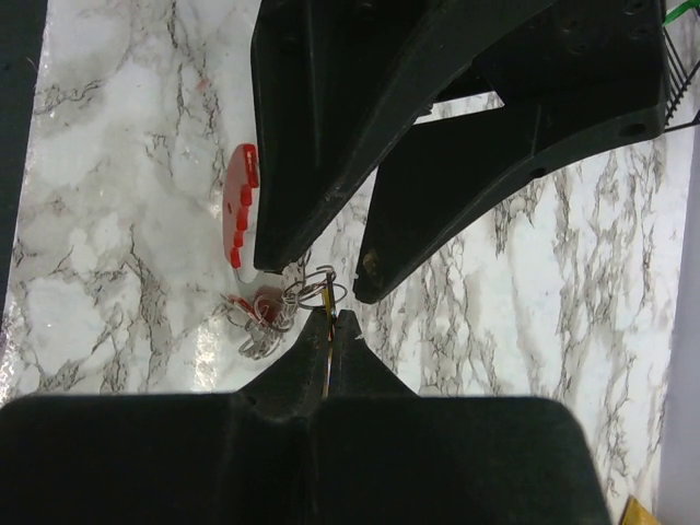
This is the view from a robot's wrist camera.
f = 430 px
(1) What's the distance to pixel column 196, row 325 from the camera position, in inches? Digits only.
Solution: 11.7
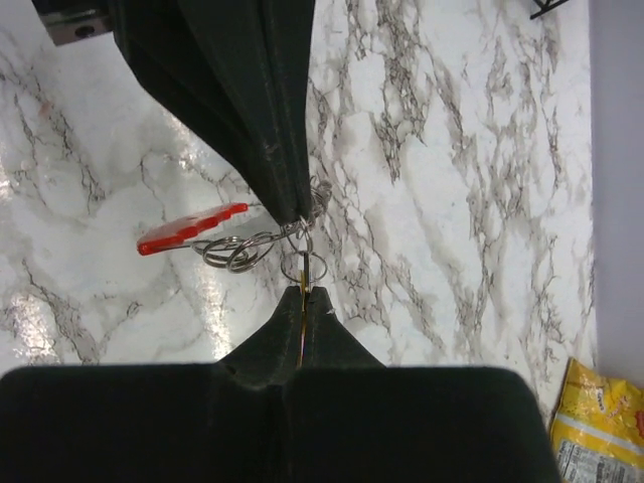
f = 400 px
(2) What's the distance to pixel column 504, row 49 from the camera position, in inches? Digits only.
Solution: 17.7
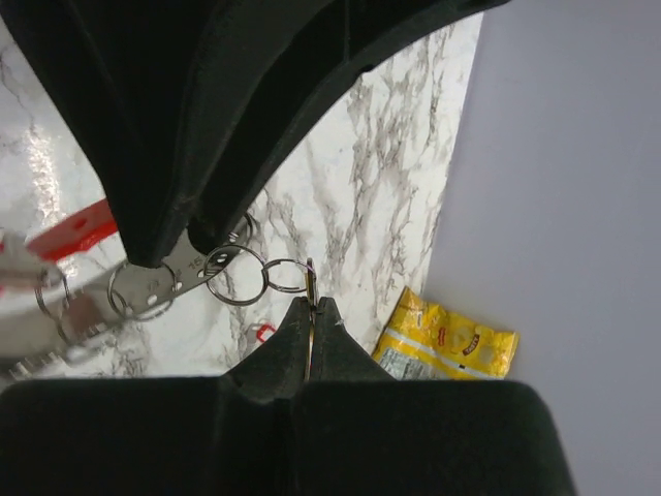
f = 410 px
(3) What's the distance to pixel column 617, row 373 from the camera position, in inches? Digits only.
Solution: 21.2
